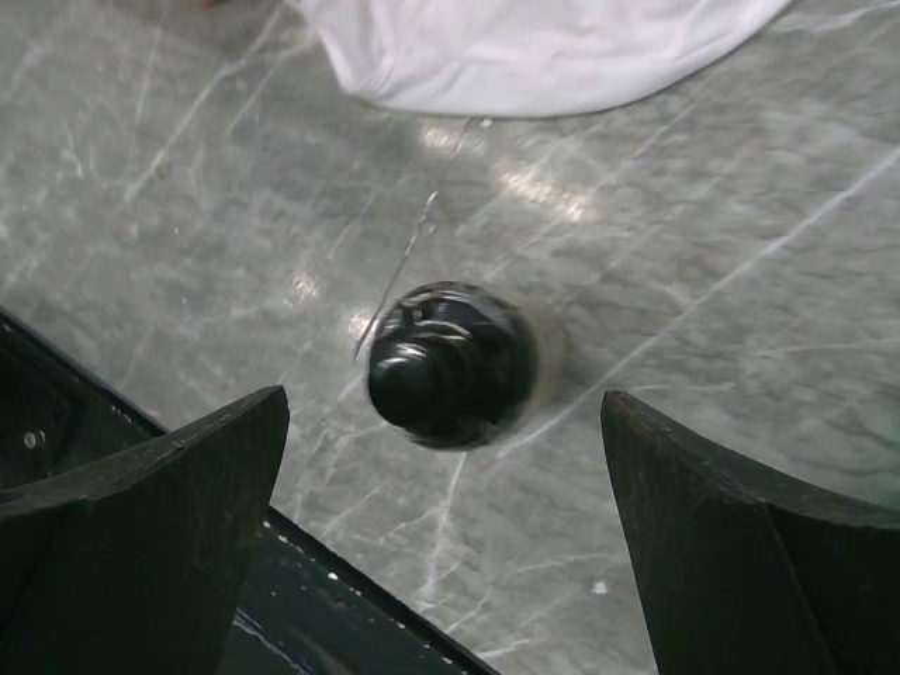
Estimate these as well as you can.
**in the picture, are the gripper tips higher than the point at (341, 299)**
no

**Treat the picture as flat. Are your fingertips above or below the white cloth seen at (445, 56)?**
below

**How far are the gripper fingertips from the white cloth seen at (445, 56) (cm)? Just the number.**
20.9

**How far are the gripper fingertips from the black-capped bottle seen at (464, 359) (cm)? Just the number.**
1.8

